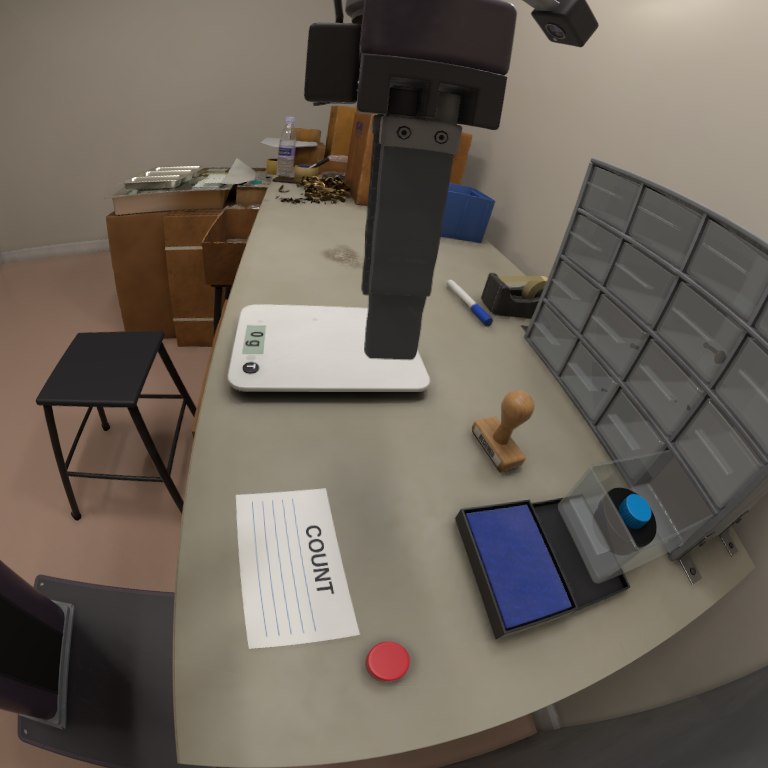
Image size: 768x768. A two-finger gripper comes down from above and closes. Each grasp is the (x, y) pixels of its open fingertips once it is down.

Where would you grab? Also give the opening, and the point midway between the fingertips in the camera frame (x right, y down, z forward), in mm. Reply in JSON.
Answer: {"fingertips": [[361, 637], [411, 689]], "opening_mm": 50, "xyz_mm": [1, 184, 208]}

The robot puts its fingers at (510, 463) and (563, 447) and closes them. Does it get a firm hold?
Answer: No

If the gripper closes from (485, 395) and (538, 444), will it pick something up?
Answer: Yes

